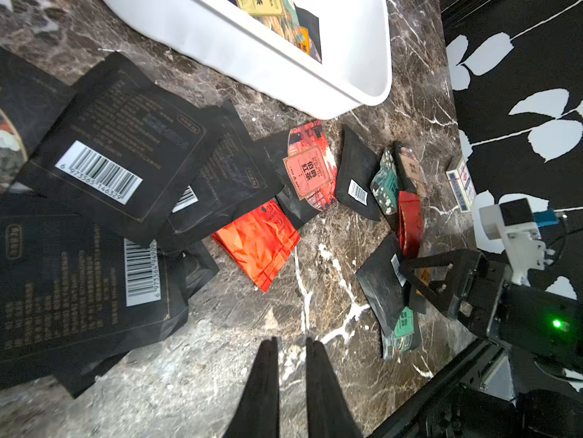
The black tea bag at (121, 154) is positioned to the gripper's left.
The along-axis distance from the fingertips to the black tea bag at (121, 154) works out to 72 millimetres.
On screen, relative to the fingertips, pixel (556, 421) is lower.
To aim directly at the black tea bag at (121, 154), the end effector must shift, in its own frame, up.
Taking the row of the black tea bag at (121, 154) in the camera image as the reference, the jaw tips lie below it.
